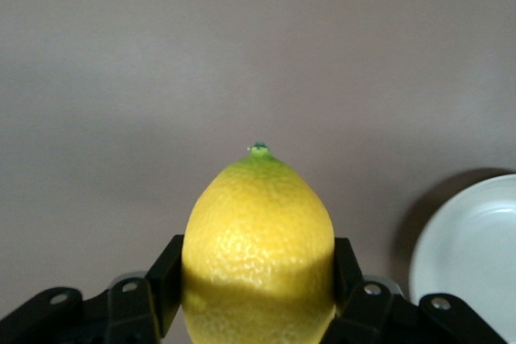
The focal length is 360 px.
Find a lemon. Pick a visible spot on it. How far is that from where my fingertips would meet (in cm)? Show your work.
Where the fingertips would meet: at (261, 263), depth ≈ 16.4 cm
Lemon: at (258, 243), depth ≈ 11.9 cm
Forward = object depth - fingertip depth = 11.9 - 16.4 = -4.5 cm
Right of the fingertips ≈ 0.2 cm
Down from the fingertips ≈ -2.4 cm
Total distance = sqrt(forward^2 + right^2 + down^2) = sqrt((-4.5)^2 + 0.2^2 + (-2.4)^2) = 5.1 cm
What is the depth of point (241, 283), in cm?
11.5
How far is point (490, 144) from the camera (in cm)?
34.5
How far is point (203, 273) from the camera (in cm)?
12.1
